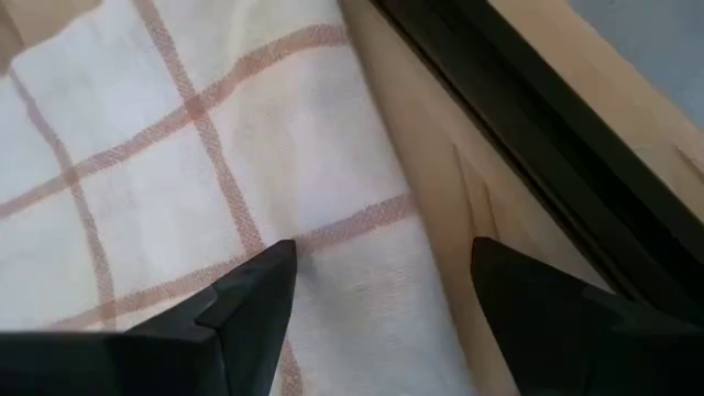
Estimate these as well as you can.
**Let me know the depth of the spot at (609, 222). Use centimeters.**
9.1 cm, roughly.

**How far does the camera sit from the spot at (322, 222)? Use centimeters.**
11.4 cm or so.

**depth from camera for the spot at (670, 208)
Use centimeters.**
That's 8.6 cm.

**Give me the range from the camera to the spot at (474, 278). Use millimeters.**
Close to 104 mm.

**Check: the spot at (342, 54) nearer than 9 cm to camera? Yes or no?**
No

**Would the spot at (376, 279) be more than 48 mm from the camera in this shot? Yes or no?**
Yes

